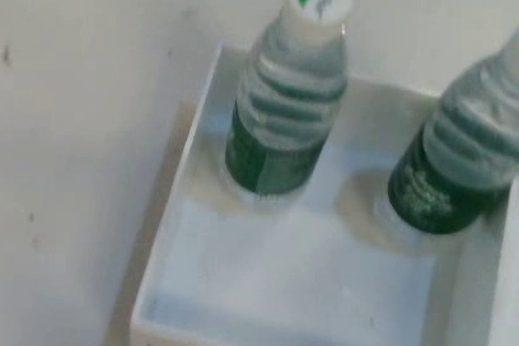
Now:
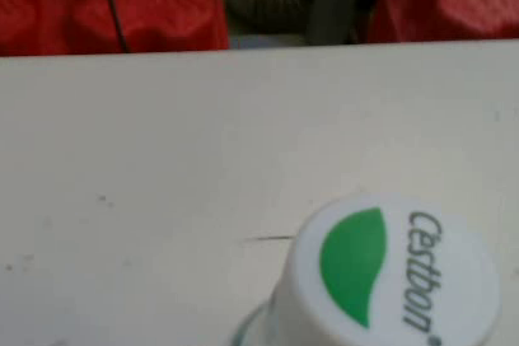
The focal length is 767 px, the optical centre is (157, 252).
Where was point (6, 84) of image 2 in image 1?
out of view
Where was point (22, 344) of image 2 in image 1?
[164, 2]
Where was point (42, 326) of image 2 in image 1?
out of view
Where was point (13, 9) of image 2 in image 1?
out of view
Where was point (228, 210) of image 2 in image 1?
out of view
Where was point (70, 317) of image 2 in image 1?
out of view
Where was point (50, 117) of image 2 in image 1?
out of view
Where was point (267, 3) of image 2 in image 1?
out of view
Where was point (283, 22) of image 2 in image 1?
out of view
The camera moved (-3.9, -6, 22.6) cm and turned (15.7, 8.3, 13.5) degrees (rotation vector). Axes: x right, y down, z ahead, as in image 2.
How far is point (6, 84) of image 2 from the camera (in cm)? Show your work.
Same point in image 1: out of view, so can't triangulate
Depth ≈ 52.9 cm
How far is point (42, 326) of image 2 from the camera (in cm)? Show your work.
Same point in image 1: out of view, so can't triangulate
Depth ≈ 41.0 cm
